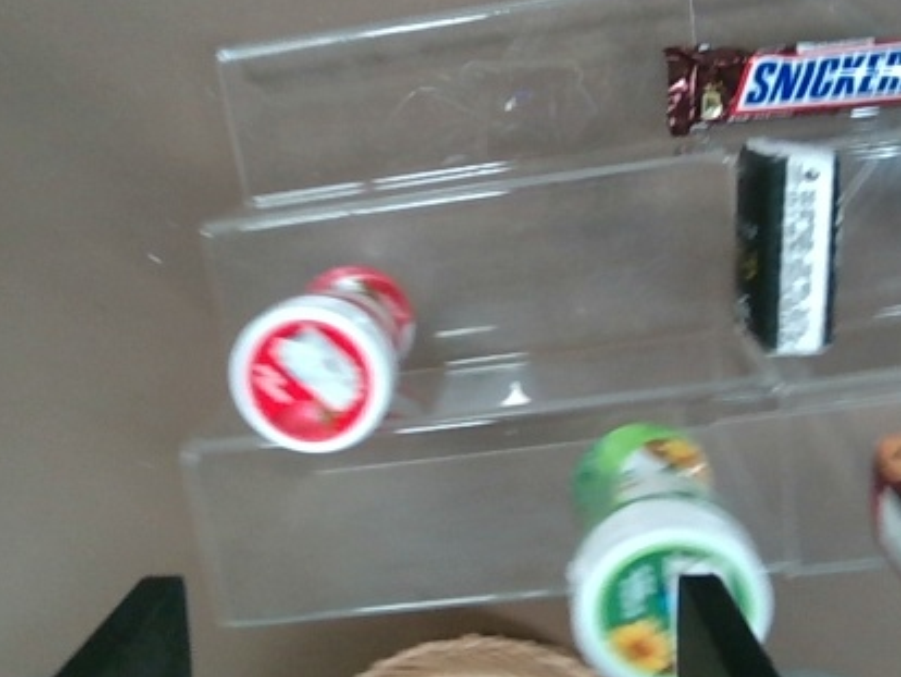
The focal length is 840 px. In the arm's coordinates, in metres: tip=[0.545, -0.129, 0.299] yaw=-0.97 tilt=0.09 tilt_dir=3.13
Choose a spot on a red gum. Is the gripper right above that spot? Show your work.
Red gum: pixel (316, 364)
Spot straight below the gripper: (501, 279)
Error right in the picture ≈ -0.058 m
Error up in the picture ≈ 0.002 m
Picture right, in the arm's axes = (cos(yaw), sin(yaw)) = (cos(-0.97), sin(-0.97)) = (0.565, -0.825)
Picture up, in the arm's axes = (-sin(yaw), cos(yaw)) = (0.825, 0.565)
Move = error right · picture right + error up · picture up = -0.058 · (0.565, -0.825) + 0.002 · (0.825, 0.565) = (-0.031, 0.049) m
New position = tip + move = (0.545, -0.129) + (-0.031, 0.049) = (0.514, -0.080) m
Distance to move = √((-0.031)² + 0.049²) = 0.058 m
Lined up (within 0.02 m)? 0.058 ≥ 0.02, so no
